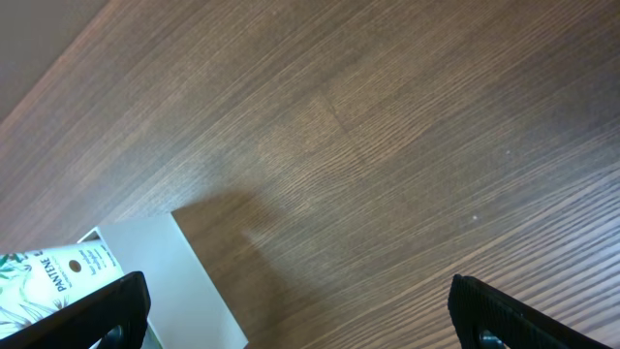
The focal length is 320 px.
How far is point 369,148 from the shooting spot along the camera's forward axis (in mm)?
326

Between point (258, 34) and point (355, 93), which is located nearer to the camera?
point (355, 93)

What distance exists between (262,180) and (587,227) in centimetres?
31.3

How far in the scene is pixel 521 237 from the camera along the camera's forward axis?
0.948ft

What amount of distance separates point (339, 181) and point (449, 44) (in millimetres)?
174

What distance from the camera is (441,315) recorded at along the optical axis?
30.8 cm

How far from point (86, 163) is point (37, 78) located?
0.500 ft

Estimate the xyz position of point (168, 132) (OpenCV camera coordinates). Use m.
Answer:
(-0.174, -0.051, 0.392)

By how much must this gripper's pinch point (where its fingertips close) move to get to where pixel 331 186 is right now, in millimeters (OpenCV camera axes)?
(26, -21, 242)

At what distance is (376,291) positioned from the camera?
1.067 ft

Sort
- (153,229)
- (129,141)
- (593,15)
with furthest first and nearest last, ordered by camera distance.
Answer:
(129,141) → (153,229) → (593,15)

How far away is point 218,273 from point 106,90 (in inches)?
11.27

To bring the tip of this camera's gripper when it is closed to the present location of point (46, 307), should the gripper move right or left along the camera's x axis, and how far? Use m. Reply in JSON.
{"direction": "left", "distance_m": 0.197}

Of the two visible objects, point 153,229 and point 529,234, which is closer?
point 529,234

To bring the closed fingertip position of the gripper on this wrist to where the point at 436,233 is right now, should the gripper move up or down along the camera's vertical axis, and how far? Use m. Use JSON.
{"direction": "down", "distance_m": 0.024}

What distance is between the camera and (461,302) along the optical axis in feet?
0.293

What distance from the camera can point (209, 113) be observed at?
376 mm

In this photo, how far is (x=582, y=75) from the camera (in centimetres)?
27.5

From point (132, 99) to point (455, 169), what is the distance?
0.396m

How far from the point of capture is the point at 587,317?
27.6cm

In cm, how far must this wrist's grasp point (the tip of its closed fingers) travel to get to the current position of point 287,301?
27.9

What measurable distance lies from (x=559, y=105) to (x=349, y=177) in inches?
7.92

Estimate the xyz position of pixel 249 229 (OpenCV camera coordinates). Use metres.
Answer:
(-0.067, 0.065, 0.363)

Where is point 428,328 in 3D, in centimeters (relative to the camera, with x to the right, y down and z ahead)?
(12.1, 15.5, 31.2)

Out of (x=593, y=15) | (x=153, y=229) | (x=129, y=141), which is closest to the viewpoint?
(x=593, y=15)

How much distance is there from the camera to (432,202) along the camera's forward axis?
310 mm
